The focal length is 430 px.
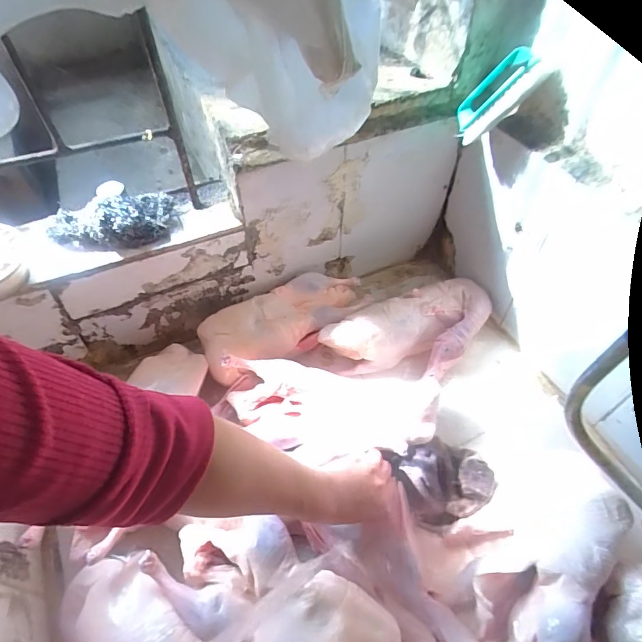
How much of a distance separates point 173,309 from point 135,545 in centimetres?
30.5

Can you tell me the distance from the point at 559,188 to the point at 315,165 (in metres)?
0.315

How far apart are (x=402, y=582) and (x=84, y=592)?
0.344m

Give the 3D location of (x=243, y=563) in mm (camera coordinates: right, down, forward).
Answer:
(-81, 252, 447)

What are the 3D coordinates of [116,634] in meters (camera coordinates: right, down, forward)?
(-0.194, 0.297, 0.409)

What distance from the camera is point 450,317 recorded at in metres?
0.698

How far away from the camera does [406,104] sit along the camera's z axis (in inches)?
23.84

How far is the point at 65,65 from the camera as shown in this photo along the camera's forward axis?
3.389ft

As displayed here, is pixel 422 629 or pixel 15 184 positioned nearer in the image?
pixel 422 629

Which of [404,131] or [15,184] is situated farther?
[15,184]

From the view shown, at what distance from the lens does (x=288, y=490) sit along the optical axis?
1.201ft

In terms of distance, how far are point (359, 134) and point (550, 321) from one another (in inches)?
15.73

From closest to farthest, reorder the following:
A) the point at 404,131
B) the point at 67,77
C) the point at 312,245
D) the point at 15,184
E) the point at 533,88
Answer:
the point at 533,88 → the point at 404,131 → the point at 312,245 → the point at 15,184 → the point at 67,77

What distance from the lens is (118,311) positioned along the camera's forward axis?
1.910 ft

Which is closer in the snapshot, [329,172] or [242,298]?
[329,172]

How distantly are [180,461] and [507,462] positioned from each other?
19.30 inches

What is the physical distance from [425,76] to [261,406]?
20.97 inches

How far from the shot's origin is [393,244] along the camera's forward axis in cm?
77.4

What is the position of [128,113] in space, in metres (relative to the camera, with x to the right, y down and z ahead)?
(-0.405, -0.436, 0.907)

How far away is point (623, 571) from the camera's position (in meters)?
0.470

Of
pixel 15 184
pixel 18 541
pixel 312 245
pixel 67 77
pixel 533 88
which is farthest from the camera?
pixel 67 77

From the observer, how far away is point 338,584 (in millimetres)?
464

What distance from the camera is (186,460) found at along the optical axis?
0.280 m
